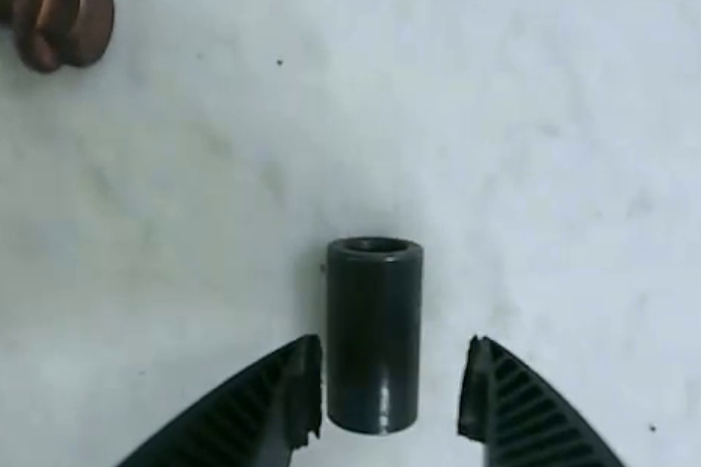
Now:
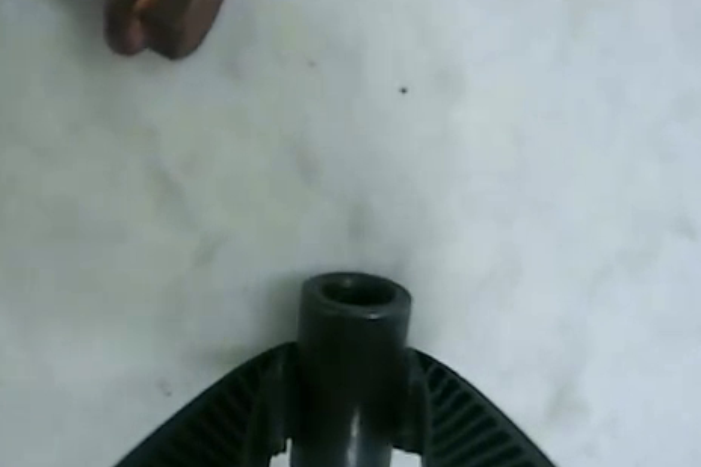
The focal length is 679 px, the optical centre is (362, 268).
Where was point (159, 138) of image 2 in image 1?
[87, 144]
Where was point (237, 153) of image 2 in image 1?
[155, 143]
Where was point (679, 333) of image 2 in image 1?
[572, 226]
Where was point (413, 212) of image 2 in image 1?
[314, 165]
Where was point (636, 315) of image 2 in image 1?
[530, 217]
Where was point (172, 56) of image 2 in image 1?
[79, 64]
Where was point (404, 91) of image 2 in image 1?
[280, 63]
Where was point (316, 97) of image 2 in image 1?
[210, 83]
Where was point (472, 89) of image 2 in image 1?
[337, 50]
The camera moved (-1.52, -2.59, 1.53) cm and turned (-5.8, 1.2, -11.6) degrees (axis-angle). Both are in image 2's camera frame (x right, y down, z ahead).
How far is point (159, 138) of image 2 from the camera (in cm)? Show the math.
In image 1: (87, 144)
Lens distortion: small
Corrected for the turn = (87, 144) rotated by (5.8, -1.2, 11.6) degrees = (101, 14)
Disparity in y = 14 - 138 = -124 px
Pixels from centre = 14 - 268 = -254 px
Depth = (focal length * move down - pixels from centre * move ahead) / disparity = (679 * (-2.59) - (-254) * 1.53) / (-124) = (-1758.61 - (-388.62)) / (-124) = -1369.99 / (-124) = 11.0 cm
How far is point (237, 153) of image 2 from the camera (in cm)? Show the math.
In image 1: (155, 143)
Lens distortion: small
Corrected for the turn = (155, 143) rotated by (5.8, -1.2, 11.6) degrees = (171, 27)
Disparity in y = 27 - 153 = -126 px
Pixels from centre = 27 - 268 = -241 px
Depth = (focal length * move down - pixels from centre * move ahead) / disparity = (679 * (-2.59) - (-241) * 1.53) / (-126) = (-1758.61 - (-368.73)) / (-126) = -1389.88 / (-126) = 11.0 cm
